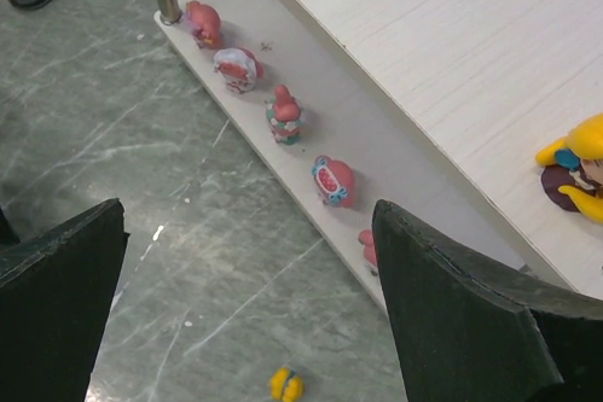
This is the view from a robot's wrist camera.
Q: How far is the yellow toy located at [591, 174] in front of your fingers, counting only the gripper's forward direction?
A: about 0.034 m
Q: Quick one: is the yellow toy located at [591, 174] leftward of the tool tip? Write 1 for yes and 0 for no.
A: 0
